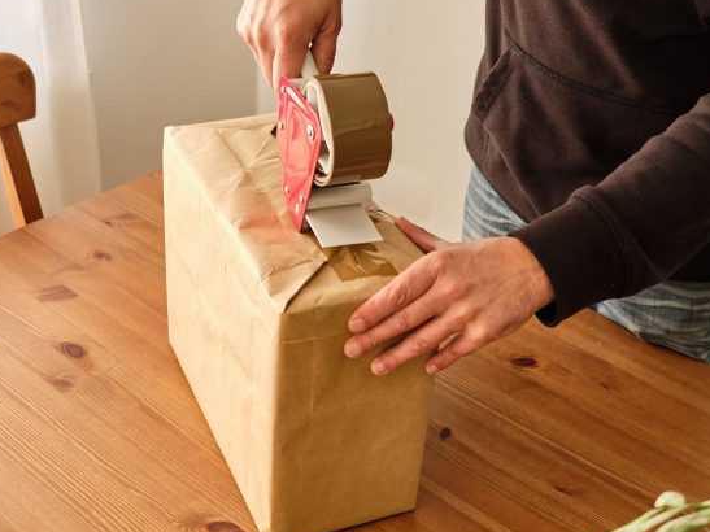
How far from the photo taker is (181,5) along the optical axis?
2.29m

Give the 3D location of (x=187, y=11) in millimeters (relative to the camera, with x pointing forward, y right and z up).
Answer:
(2305, -384, 585)

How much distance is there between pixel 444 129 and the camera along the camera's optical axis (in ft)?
7.54

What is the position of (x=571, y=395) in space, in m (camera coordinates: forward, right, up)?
(1.06, 0.23, -0.14)

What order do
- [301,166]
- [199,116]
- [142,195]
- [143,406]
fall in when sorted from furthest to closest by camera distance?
[199,116], [142,195], [143,406], [301,166]

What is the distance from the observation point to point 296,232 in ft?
2.82

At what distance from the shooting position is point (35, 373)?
1.04 metres

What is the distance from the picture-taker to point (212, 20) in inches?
93.5

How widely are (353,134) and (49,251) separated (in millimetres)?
566

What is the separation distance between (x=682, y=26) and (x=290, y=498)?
2.11 feet

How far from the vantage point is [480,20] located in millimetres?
2130

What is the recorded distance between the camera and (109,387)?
40.6 inches

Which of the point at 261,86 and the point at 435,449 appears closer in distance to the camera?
the point at 435,449

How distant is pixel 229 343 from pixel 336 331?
0.14 m

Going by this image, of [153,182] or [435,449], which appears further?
[153,182]

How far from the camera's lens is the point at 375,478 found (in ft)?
2.90

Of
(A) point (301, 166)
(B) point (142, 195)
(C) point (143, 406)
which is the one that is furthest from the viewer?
(B) point (142, 195)

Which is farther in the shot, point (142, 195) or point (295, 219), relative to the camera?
point (142, 195)

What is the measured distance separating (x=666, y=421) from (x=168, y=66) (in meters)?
1.61

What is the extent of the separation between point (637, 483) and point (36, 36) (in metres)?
1.43

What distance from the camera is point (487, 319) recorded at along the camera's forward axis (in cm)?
85

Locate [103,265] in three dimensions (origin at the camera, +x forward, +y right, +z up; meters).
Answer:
(1.21, -0.30, 0.00)

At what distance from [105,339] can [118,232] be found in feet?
0.71
